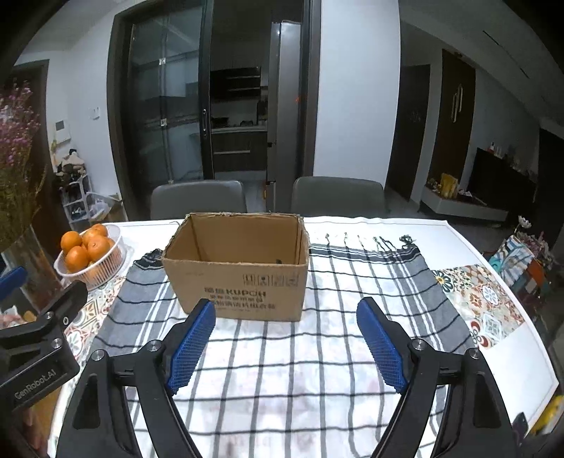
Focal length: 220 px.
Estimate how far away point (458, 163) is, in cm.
211.4
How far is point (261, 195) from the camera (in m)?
2.68
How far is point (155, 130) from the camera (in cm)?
126.3
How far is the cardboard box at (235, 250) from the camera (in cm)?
42.1
